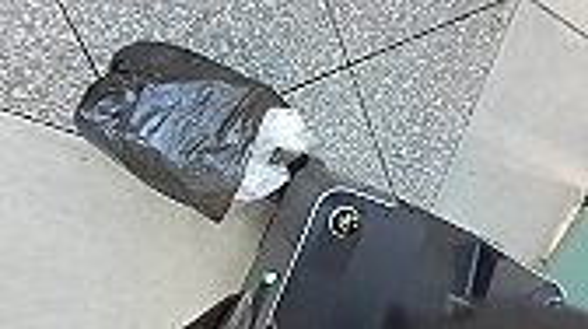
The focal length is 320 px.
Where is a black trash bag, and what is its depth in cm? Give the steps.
Position in the image: (169, 113)
Endpoints: (104, 77), (247, 158)
Span in the image = sqrt((247 - 104)**2 + (158 - 77)**2) = 164 px
True span ~ 27.3 cm
Depth = focal length * true span / span in the image = 320 * 27.3 / 164 = 53.3 cm
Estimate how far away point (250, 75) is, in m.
0.77
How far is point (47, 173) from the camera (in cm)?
67.9
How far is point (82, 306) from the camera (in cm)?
72.1
